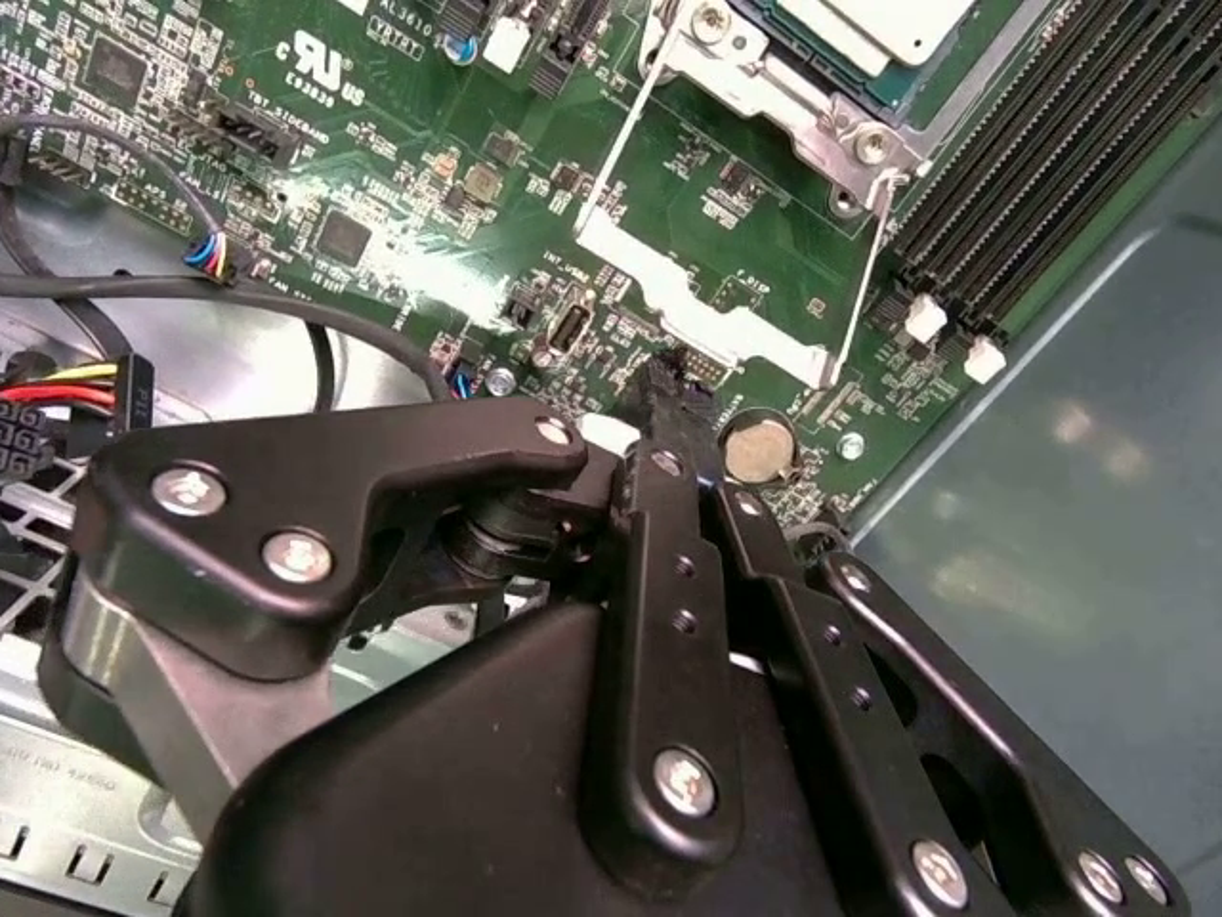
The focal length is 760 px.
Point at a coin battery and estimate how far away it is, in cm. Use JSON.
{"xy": [758, 446], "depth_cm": 21.1}
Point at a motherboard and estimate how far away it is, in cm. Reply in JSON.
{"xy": [382, 174], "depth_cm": 18.0}
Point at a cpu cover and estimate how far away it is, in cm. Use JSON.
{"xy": [810, 86], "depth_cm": 16.7}
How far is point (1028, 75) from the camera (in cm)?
17.0
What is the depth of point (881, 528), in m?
0.219
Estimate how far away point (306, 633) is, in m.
0.066
